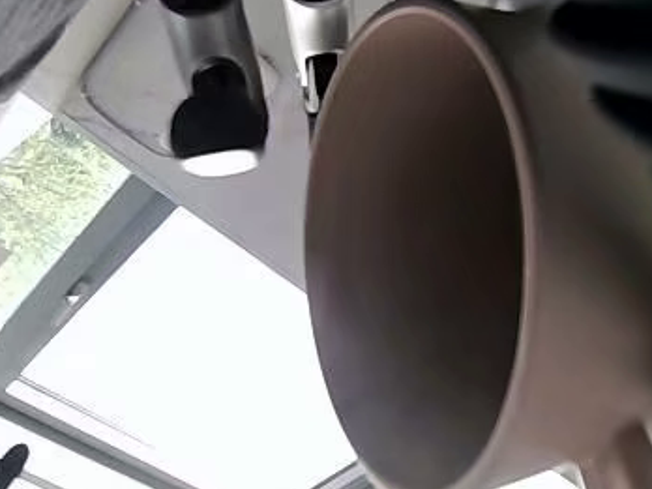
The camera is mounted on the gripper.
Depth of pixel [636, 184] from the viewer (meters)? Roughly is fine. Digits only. 0.08
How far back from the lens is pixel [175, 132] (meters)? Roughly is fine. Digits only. 0.14
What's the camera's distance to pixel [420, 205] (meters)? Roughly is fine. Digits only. 0.14
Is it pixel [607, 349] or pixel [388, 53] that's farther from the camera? pixel [388, 53]
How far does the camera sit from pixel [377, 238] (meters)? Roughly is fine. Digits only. 0.14
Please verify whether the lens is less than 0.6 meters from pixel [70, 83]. No
